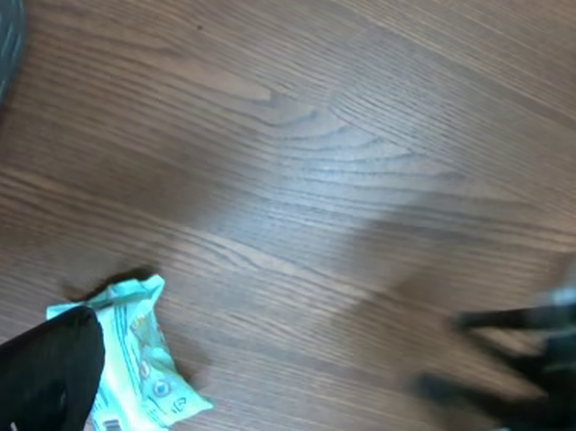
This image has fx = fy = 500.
Is the teal packet located at (148, 398) still farther away than 9.3 cm along the line the tool tip is pointing? True or false? True
Move the jaws to point at the teal packet located at (148, 398): how far each way? Answer in a sentence. In the plane perpendicular to the gripper's axis, the tool must move to align with the teal packet located at (148, 398) by 14.0 cm left and 21.7 cm down.
